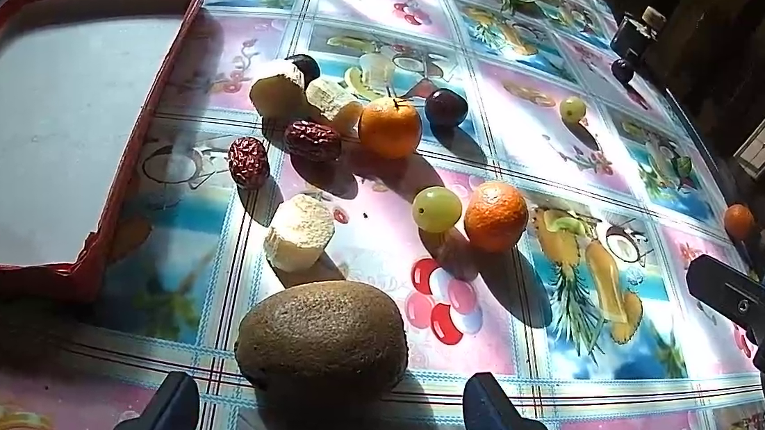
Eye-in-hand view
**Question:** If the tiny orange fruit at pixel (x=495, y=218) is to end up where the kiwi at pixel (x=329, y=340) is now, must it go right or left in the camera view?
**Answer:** Left.

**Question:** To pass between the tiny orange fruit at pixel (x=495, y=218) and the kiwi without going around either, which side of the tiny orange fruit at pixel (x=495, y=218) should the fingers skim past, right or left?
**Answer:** Left.

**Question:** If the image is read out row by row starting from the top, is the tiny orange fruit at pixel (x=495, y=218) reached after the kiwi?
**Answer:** No.

